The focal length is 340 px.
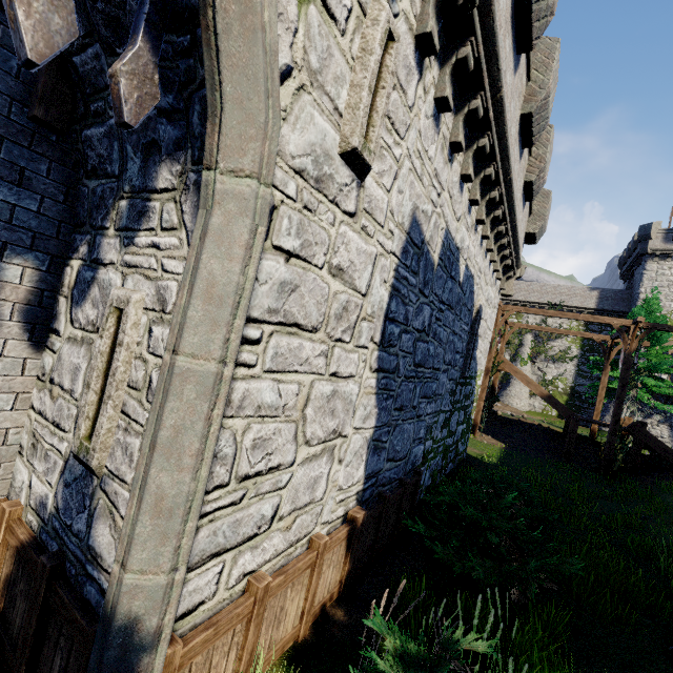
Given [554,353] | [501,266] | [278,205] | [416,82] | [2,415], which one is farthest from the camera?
[554,353]

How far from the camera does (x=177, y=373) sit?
2.06 meters

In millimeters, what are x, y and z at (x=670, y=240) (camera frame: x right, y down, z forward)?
(34789, -10026, 35062)

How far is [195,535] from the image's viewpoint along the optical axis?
95.1 inches

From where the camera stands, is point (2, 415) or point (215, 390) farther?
point (2, 415)

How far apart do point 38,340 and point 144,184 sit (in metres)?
2.11

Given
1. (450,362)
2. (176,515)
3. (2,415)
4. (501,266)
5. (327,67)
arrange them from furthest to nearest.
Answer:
(501,266) → (450,362) → (2,415) → (327,67) → (176,515)

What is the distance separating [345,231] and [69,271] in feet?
9.61

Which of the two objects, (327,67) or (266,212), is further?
(327,67)

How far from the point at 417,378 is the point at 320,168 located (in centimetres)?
467

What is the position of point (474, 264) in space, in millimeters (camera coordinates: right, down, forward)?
(3750, -1953, 9125)

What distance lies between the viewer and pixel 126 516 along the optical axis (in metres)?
2.10

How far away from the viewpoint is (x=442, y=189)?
19.2 ft

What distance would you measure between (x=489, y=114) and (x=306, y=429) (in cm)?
632

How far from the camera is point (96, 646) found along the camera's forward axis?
208cm

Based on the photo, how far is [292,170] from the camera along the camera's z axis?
106 inches

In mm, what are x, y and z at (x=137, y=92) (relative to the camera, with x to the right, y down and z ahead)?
(-1314, -1612, 2219)

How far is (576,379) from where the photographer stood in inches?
1586

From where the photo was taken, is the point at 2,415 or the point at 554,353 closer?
the point at 2,415

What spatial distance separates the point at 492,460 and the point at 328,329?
14342 millimetres

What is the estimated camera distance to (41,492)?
10.5 feet

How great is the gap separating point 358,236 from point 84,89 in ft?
9.55

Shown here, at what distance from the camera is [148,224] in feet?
9.41
